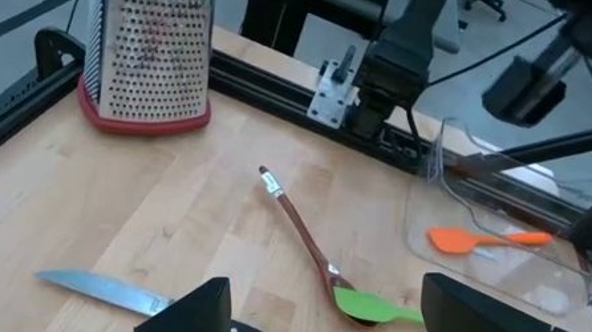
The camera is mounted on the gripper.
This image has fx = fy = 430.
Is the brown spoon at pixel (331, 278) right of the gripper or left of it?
Right.
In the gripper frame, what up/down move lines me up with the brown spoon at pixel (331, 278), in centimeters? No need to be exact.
Down 16 cm.
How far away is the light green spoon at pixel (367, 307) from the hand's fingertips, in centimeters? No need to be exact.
33 cm.
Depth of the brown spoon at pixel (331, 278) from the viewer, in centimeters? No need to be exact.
45 cm.
